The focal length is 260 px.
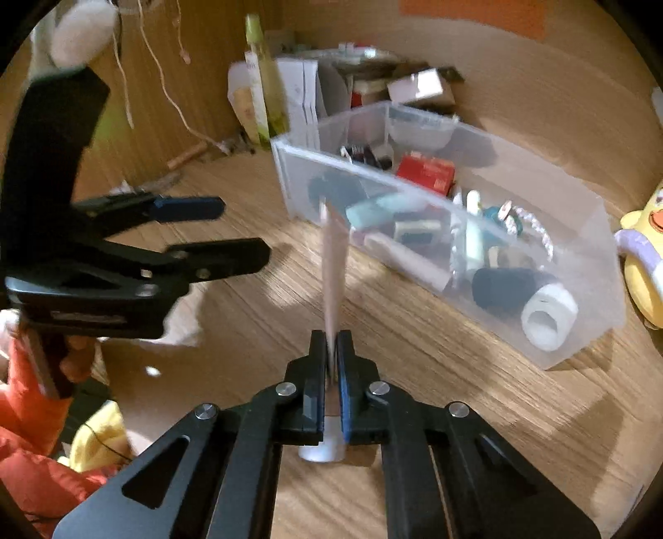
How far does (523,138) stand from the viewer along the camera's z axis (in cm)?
23.0

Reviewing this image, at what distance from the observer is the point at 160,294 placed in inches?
2.99

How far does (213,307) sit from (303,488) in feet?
0.447

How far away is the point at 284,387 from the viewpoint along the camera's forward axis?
3.06 inches

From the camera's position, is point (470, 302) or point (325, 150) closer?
point (470, 302)

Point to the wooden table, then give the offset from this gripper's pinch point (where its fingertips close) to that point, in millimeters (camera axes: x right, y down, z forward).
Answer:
[414, 332], offset (54, -1, 21)

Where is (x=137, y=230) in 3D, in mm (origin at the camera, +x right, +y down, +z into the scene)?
(-240, -56, 256)

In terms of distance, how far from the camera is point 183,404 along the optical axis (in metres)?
0.128

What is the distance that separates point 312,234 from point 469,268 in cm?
13.2

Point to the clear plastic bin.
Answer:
(580, 340)

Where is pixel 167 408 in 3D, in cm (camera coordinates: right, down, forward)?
(-10.4, 8.6, 12.5)

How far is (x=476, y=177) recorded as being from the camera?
0.222 meters

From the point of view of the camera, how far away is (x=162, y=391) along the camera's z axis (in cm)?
13.3

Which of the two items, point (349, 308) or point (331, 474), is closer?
point (331, 474)

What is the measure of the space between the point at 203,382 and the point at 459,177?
0.300 meters

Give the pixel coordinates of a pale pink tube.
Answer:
[334, 265]

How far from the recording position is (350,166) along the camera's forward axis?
0.456ft

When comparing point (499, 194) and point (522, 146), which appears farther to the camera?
point (522, 146)

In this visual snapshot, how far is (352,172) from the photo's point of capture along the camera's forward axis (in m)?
0.141

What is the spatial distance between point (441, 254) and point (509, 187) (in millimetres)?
154
